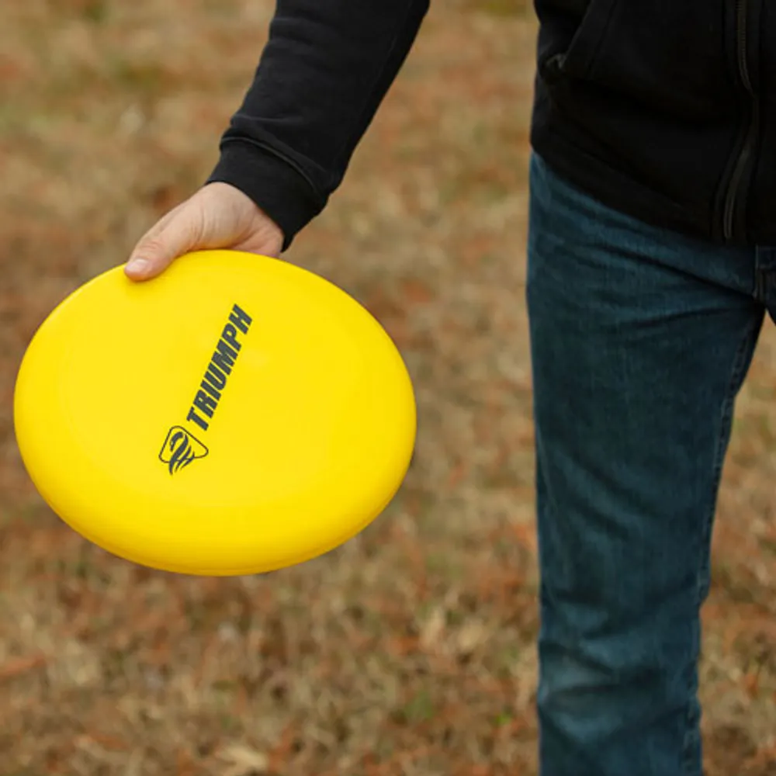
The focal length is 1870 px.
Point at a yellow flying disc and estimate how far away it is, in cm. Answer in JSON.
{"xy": [216, 415], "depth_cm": 124.9}
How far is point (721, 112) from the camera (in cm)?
122.2
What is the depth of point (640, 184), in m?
1.273
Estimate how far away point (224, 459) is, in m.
1.240
